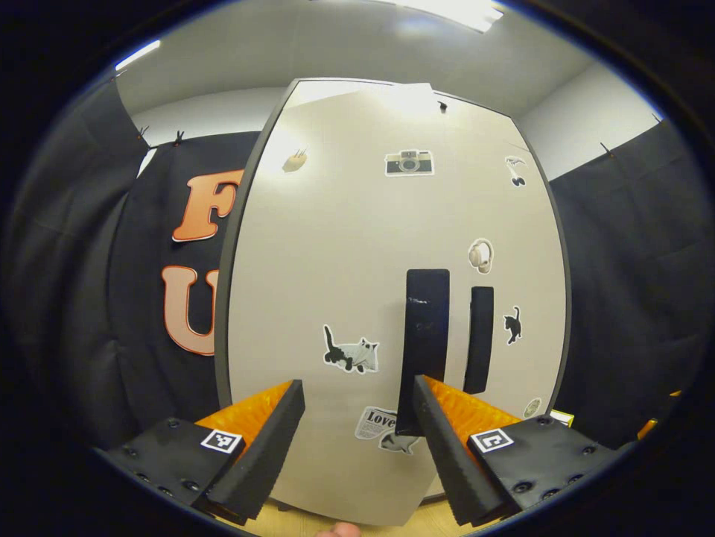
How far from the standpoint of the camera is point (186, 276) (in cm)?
56.6

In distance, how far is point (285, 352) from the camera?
0.18 meters

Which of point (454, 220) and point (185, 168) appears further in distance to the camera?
point (185, 168)

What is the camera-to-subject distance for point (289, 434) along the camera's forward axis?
0.10m

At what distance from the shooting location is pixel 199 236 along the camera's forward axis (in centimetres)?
60.7

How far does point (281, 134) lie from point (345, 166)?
0.307 feet

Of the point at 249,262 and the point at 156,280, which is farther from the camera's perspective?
the point at 156,280

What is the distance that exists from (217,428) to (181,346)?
26.89 inches

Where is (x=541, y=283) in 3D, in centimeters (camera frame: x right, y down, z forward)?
(19.7, 1.8, 20.0)

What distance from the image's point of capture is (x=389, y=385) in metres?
0.18

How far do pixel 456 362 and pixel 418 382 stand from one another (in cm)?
6.9

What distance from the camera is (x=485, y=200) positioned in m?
0.21

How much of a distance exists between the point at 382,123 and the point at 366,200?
0.12 m

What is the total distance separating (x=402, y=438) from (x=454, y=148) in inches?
13.98

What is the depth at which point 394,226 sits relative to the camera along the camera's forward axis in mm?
204

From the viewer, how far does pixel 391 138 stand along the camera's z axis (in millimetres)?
225

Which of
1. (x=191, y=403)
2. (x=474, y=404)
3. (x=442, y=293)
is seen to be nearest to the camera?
(x=474, y=404)

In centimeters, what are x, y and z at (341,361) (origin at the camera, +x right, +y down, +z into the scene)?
(-1.3, 8.6, 18.2)

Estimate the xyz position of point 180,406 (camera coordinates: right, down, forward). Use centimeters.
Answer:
(-56.1, 49.0, 47.1)

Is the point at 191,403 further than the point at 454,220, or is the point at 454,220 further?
the point at 191,403

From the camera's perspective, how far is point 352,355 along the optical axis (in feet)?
0.60

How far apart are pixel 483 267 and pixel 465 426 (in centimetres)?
16.4

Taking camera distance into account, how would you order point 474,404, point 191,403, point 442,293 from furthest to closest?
point 191,403, point 442,293, point 474,404
